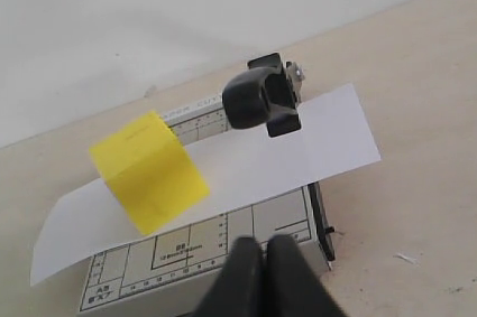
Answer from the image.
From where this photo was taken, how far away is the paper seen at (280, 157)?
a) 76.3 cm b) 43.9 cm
b)
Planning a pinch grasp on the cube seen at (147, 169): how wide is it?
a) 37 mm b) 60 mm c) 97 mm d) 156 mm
b)
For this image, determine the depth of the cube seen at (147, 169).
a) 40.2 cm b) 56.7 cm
a)
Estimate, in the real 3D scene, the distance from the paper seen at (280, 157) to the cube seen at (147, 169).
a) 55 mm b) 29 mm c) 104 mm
c)
